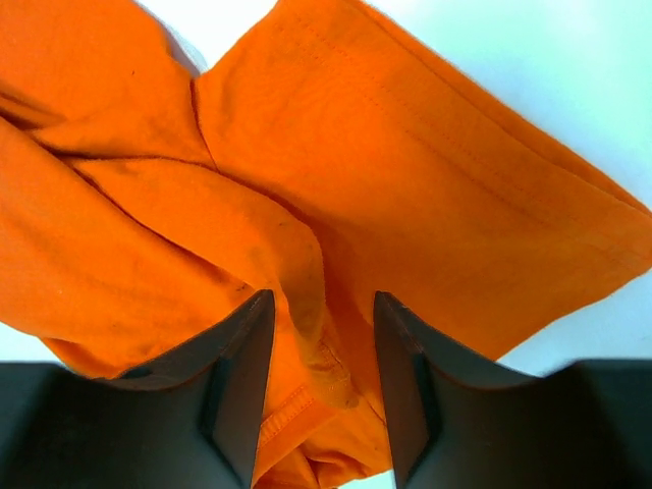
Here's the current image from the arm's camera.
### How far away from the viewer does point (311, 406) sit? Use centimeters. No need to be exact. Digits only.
22

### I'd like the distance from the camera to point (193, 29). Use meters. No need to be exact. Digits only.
0.15

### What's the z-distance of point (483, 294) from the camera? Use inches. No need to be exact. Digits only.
7

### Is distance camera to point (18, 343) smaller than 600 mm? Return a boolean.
True

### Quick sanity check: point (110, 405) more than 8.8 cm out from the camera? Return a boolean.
False

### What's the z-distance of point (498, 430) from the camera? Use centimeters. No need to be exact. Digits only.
5

